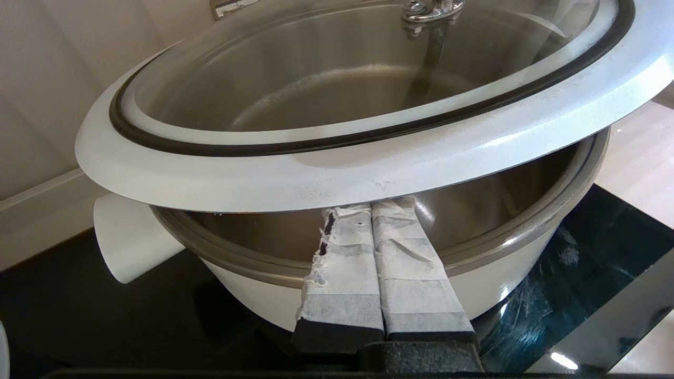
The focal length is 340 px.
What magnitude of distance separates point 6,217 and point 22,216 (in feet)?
0.043

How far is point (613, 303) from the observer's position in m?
0.241

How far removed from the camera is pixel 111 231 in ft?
0.705

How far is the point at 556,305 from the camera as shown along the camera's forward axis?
0.246m

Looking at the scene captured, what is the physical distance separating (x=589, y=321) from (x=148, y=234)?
0.302 meters

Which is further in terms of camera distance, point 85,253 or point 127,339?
point 85,253

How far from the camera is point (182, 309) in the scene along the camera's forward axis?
28.1 centimetres

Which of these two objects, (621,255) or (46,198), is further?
(46,198)

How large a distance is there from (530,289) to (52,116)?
0.465 m

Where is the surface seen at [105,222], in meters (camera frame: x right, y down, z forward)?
(-0.149, 0.018, 0.218)

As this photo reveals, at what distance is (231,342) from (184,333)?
0.043 meters

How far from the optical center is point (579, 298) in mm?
247

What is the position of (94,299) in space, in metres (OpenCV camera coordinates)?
(-0.216, 0.094, 0.301)

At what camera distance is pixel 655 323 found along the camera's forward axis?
229mm

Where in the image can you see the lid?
[342, 174]

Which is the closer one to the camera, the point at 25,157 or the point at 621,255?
the point at 621,255

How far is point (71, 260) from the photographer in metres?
0.336

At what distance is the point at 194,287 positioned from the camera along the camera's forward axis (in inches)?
11.55
